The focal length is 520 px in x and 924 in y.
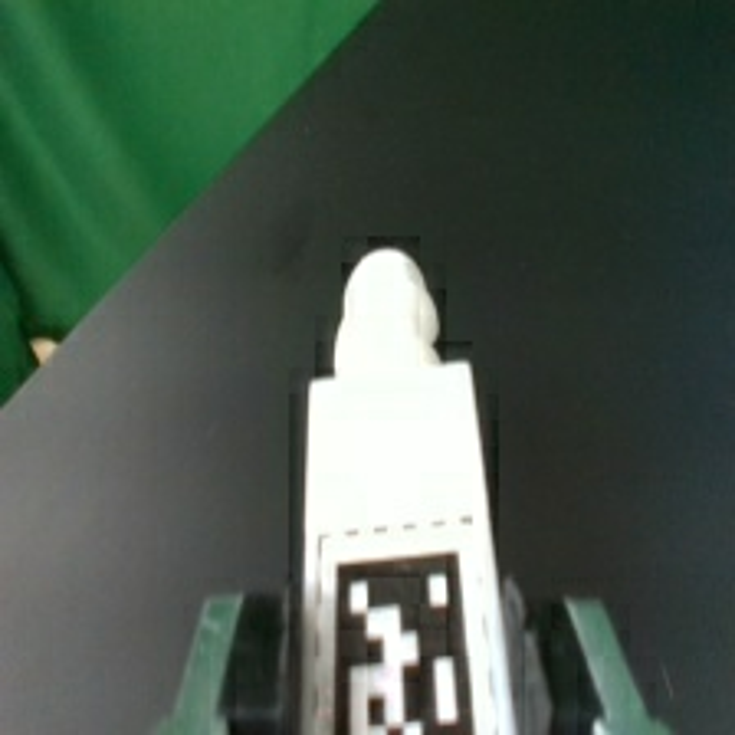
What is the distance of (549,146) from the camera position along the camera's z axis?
0.799 ft

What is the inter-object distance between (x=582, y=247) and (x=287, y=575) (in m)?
0.14

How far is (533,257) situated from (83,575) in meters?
0.18

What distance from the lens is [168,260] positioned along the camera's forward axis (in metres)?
0.21

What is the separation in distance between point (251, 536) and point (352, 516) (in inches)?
3.25

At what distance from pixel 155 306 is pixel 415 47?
0.510ft

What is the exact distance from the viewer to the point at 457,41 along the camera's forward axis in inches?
11.10

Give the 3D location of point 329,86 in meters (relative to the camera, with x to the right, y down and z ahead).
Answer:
(-0.022, -0.079, 0.265)

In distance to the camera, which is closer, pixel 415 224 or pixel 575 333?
pixel 575 333

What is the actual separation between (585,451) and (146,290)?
17.0 centimetres

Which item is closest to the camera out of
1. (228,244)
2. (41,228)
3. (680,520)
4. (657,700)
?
(657,700)

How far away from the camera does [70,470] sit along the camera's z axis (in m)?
0.18

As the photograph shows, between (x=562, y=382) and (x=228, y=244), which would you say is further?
(x=228, y=244)

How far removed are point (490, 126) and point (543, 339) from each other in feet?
0.26

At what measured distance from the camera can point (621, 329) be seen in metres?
0.20

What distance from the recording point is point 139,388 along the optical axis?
0.19 metres

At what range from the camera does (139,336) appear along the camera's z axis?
19.9 cm

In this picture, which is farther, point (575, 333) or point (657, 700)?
point (575, 333)

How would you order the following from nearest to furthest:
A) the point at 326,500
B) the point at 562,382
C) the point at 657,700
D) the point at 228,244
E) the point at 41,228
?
1. the point at 326,500
2. the point at 657,700
3. the point at 562,382
4. the point at 228,244
5. the point at 41,228

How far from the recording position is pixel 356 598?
3.50 inches

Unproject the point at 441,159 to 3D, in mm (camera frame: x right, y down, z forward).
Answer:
(32, -53, 241)

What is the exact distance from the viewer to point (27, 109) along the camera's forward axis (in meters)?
0.55

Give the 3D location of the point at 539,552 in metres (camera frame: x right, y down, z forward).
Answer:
(0.053, 0.034, 0.164)
